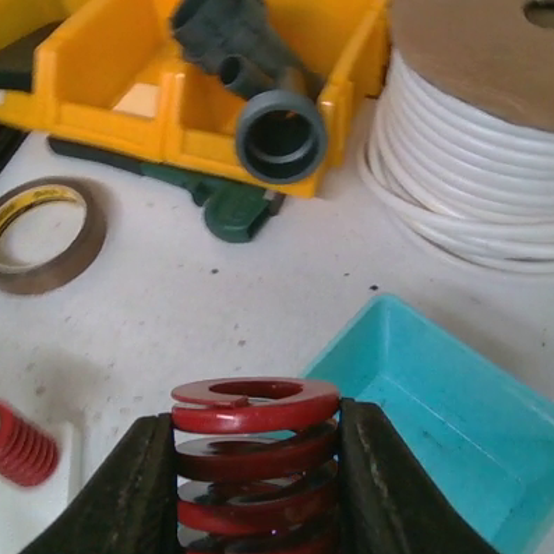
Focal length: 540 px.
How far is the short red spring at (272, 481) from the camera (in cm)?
9.2
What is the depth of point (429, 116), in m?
0.297
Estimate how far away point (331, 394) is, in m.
0.095
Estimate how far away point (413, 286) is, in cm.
33.9
